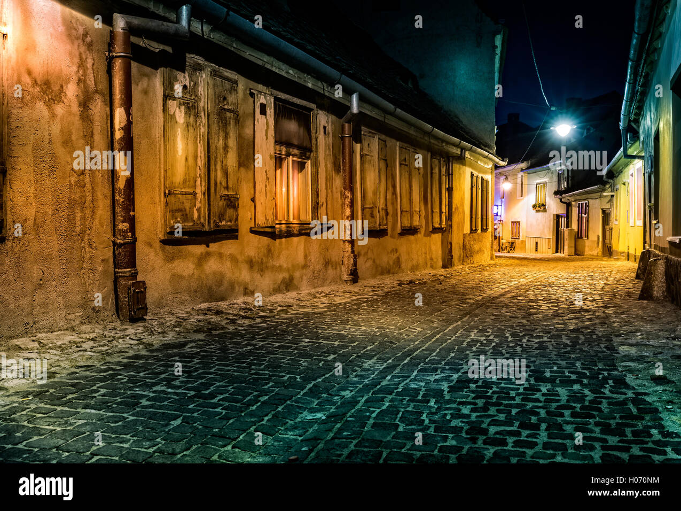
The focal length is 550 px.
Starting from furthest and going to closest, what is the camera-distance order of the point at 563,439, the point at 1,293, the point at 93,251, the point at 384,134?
the point at 384,134 > the point at 93,251 > the point at 1,293 > the point at 563,439

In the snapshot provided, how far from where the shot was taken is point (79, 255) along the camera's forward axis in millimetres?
6329

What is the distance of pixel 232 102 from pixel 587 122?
34.2m

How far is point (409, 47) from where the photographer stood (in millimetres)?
21334

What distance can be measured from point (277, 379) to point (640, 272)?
1170 centimetres

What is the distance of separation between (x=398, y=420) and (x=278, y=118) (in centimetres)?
740

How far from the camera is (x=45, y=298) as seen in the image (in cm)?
594

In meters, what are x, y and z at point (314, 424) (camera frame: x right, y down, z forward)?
(-0.17, 1.10, 3.60)

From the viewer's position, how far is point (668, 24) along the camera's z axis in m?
9.50

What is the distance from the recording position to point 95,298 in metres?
6.51

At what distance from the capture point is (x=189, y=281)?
792 centimetres

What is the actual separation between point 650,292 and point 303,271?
6.08 meters

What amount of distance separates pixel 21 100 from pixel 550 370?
5.84 meters

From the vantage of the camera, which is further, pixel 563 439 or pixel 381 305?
pixel 381 305

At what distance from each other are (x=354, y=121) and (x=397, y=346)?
738 cm

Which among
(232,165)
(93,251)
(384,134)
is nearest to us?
(93,251)

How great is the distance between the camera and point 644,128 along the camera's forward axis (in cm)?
1461

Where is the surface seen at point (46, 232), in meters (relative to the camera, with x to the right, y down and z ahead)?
(-3.18, -0.25, 5.95)

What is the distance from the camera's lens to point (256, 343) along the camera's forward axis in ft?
19.7

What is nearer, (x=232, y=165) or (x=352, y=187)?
(x=232, y=165)

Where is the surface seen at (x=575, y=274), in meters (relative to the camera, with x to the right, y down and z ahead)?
(6.59, 0.53, 15.46)

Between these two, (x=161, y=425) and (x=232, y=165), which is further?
(x=232, y=165)
